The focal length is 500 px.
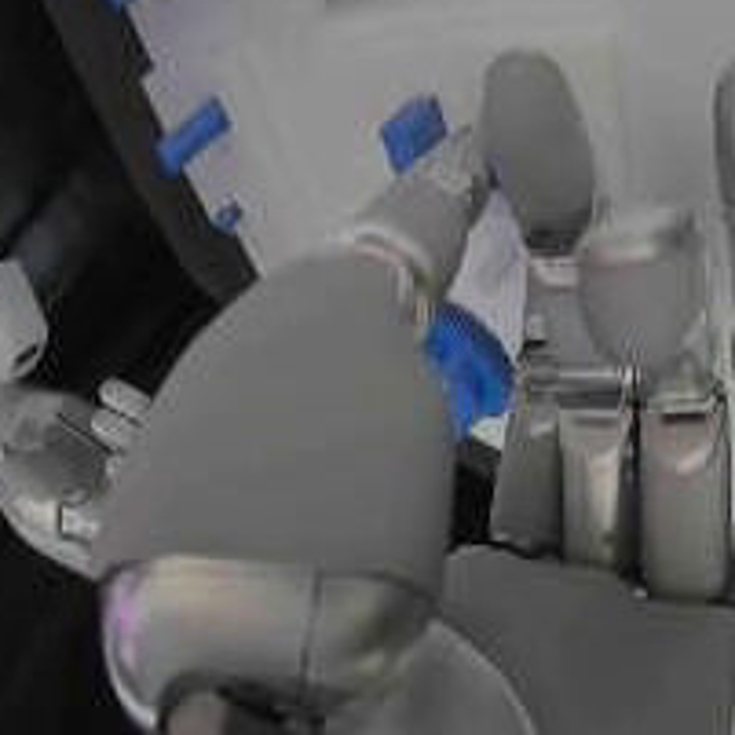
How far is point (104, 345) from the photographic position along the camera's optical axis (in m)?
1.46

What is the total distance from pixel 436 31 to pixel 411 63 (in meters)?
0.01

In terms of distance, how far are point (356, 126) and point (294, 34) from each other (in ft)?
0.13

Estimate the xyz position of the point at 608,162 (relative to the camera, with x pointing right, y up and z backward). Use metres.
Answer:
(0.063, 0.043, -0.114)

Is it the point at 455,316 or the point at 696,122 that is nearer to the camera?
the point at 696,122

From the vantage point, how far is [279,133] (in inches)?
9.17

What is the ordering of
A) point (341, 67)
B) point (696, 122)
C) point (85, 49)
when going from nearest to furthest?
point (696, 122), point (341, 67), point (85, 49)

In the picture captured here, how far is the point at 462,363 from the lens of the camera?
8.85 inches

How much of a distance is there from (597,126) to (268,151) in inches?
6.74

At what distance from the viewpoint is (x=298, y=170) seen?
24.3 centimetres

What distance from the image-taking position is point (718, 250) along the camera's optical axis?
0.11 m

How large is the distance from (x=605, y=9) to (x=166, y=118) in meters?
0.30

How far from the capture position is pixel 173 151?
0.23 metres

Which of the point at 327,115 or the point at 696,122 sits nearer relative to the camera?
the point at 696,122

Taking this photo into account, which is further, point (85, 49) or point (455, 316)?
point (85, 49)

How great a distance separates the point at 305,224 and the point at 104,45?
30.0 centimetres

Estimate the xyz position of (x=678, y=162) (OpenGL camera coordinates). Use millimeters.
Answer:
(81, 42, -107)

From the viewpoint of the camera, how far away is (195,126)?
0.23m

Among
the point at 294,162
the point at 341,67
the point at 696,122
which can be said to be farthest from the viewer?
the point at 294,162

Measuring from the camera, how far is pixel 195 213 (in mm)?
480

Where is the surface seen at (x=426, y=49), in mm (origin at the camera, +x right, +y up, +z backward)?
(15, 76, -133)

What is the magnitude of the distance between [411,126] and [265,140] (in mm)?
121

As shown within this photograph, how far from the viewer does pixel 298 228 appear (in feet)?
0.89
